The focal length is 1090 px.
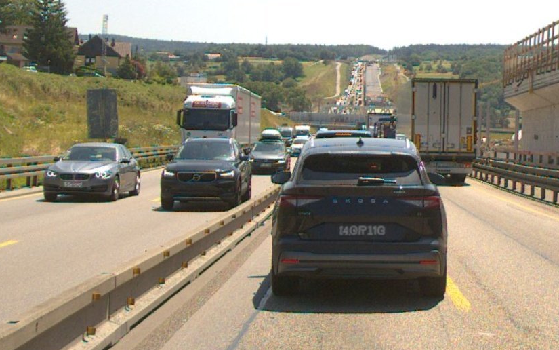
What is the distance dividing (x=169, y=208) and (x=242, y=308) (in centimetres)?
1625

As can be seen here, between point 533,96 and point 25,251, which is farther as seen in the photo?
point 533,96

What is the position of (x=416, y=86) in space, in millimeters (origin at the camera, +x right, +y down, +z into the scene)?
(5317, -3273, 42198)

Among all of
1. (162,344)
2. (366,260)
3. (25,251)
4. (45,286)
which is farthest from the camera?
(25,251)

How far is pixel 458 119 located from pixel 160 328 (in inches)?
1344

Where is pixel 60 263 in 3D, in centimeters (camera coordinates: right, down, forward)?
(-284, 110, 1469)

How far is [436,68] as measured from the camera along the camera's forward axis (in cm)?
4240

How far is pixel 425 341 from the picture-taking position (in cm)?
875

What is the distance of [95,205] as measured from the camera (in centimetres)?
2786

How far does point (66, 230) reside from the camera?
66.4 feet

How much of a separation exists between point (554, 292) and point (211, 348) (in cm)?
486

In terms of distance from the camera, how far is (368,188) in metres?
10.3

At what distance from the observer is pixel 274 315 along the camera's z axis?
1024 centimetres

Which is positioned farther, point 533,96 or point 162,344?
point 533,96

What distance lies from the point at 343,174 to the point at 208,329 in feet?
6.69

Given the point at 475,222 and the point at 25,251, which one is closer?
the point at 25,251

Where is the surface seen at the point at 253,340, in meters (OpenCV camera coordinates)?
(-0.21, 1.28, 9.00)

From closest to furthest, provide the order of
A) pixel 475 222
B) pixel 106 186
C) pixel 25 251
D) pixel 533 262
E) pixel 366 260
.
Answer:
pixel 366 260 < pixel 533 262 < pixel 25 251 < pixel 475 222 < pixel 106 186

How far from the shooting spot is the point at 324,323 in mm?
9735

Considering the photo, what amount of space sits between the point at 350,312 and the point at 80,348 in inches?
127

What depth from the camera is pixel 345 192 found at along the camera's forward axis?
10.4 meters

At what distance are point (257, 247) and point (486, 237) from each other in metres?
4.39

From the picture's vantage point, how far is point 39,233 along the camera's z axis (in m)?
19.4
